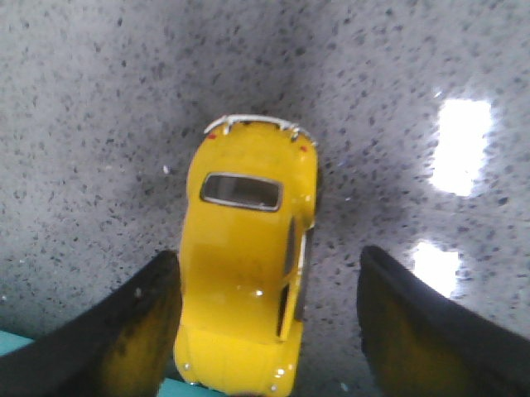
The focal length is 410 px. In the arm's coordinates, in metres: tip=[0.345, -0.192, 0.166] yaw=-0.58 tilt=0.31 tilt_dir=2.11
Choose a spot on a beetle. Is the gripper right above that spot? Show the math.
Beetle: at (248, 256)
Going straight down, the gripper lands at: (266, 293)
Offset right in the picture ≈ -0.006 m
Offset up in the picture ≈ 0.011 m
Picture right, in the arm's axes = (cos(yaw), sin(yaw)) = (cos(-0.58), sin(-0.58)) = (0.836, -0.548)
Picture up, in the arm's axes = (-sin(yaw), cos(yaw)) = (0.548, 0.836)
Move = offset right × picture right + offset up × picture up = -0.006 × (0.836, -0.548) + 0.011 × (0.548, 0.836) = (0.001, 0.012) m
Goal = tip + move = (0.345, -0.192) + (0.001, 0.012) = (0.346, -0.180) m
Length of the move = √(0.001² + 0.012²) = 0.012 m
Lined up (within 0.02 m)? 0.012 < 0.02, so yes
